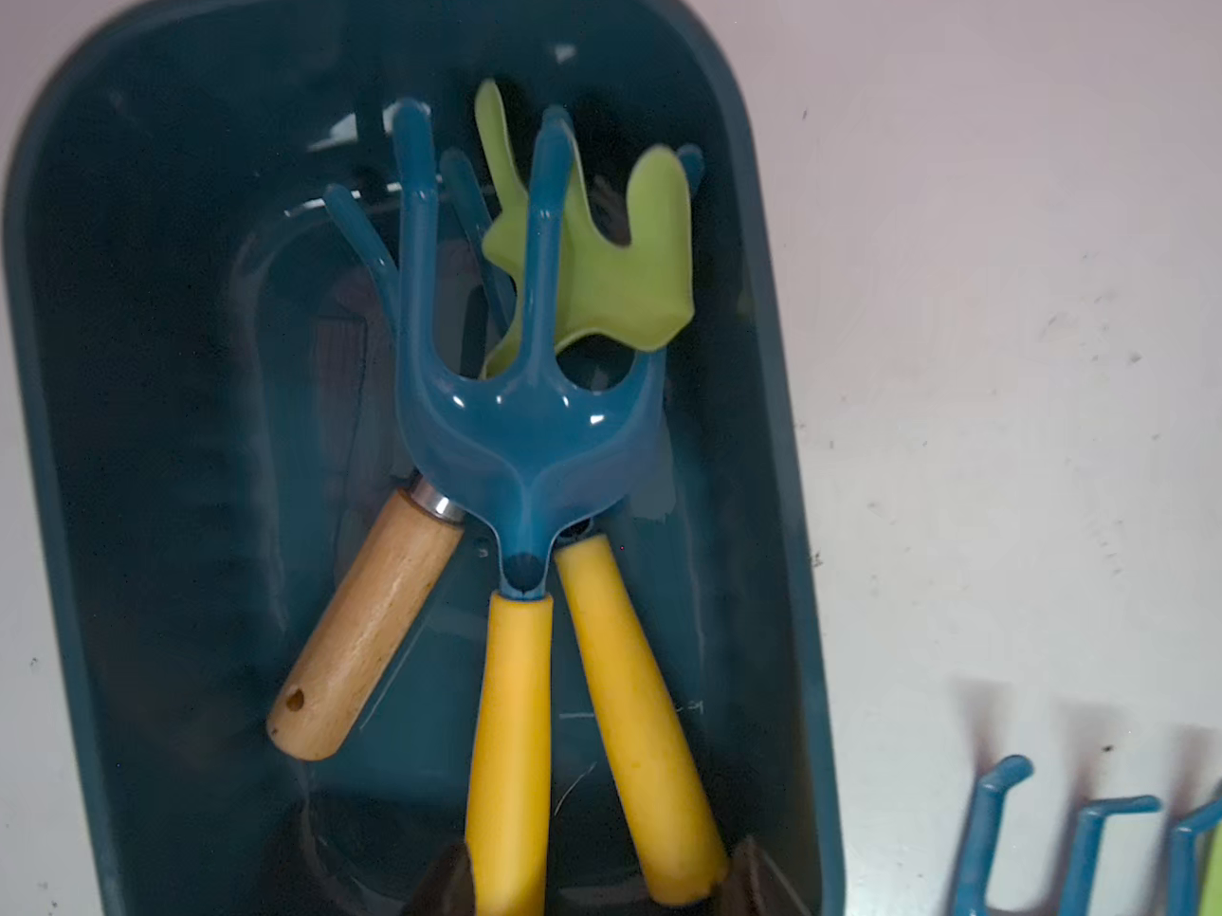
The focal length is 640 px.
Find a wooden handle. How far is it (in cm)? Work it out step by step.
Position in the image: (362, 642)
Opposite edges: (290, 755), (429, 511)
Apparent span = sqrt((429 - 290)^2 + (755 - 511)^2) = 281 px
Actual span ≈ 7.9 cm
Depth = focal length * actual span / apparent span = 640 * 7.9 / 281 = 18.0 cm
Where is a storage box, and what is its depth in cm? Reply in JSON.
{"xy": [118, 476], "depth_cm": 15.2}
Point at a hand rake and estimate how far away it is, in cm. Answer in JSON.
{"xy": [520, 514], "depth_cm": 16.7}
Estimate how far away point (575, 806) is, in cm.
20.5
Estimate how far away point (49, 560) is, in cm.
13.4
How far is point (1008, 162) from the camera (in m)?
0.201
